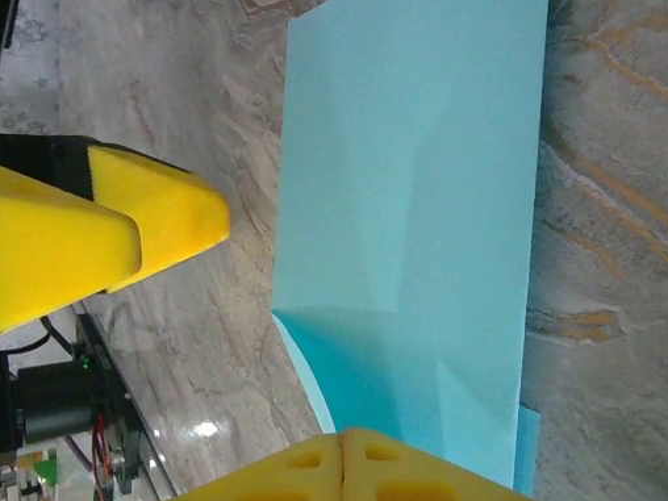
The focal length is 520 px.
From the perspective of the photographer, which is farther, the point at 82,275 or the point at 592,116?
the point at 82,275

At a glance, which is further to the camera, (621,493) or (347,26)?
(347,26)

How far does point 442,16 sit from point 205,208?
108 millimetres

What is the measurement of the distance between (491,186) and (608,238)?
0.085ft

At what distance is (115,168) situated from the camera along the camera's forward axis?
194mm

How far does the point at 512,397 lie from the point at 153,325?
27.0cm

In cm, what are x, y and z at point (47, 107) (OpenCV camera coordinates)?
(-34.5, -17.3, 62.0)

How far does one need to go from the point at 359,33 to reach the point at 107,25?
1.073 ft

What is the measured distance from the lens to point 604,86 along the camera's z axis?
0.092 m

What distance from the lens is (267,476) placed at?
2.88 inches

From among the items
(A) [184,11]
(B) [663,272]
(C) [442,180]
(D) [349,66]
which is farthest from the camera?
(A) [184,11]

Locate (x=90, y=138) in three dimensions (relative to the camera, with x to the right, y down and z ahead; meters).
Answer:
(-0.094, -0.043, 0.198)

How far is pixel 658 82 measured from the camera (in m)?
0.084

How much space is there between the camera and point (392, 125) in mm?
133

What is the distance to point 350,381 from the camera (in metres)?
0.146

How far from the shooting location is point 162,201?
0.192 meters

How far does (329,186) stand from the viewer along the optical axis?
157 mm

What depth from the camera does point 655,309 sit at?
0.086 metres

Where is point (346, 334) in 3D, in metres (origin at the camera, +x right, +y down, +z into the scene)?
(0.004, 0.024, 0.149)

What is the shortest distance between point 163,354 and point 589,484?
268 millimetres

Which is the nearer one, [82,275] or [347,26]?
[82,275]

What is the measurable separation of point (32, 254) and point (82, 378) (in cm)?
35.8

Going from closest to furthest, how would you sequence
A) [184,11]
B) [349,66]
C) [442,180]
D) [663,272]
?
[663,272]
[442,180]
[349,66]
[184,11]
